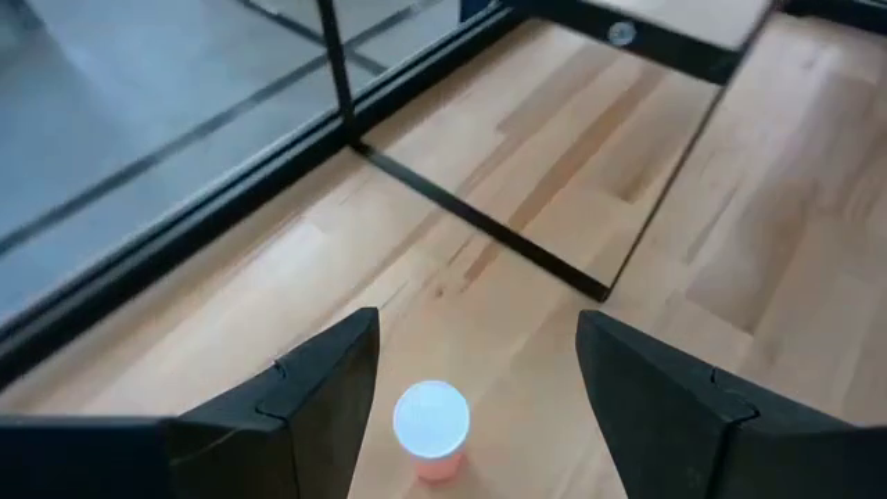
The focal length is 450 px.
Is the white cap seen at (431, 429) less than 0.03 metres from the gripper's fingertips? Reply YES or NO.

NO

